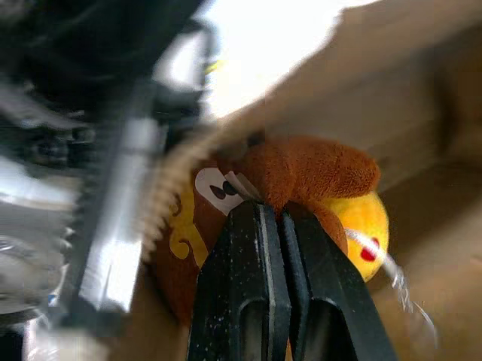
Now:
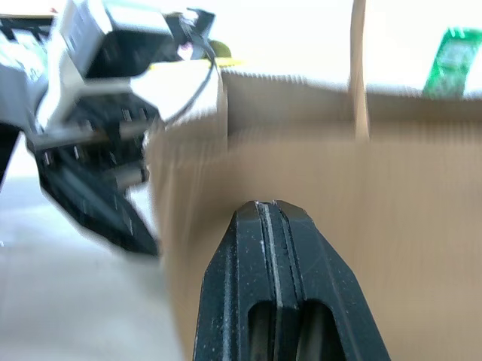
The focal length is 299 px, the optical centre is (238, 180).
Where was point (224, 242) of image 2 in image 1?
on the gripper
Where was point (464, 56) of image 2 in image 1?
out of view
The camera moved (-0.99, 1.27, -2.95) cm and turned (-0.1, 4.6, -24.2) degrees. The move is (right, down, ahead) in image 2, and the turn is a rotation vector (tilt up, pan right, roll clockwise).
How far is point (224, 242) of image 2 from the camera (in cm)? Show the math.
In image 1: it moves with the camera, so can't triangulate
Depth by eye ≈ 7.1 cm
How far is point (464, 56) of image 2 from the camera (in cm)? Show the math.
In image 1: out of view, so can't triangulate
Depth by eye ≈ 42.9 cm
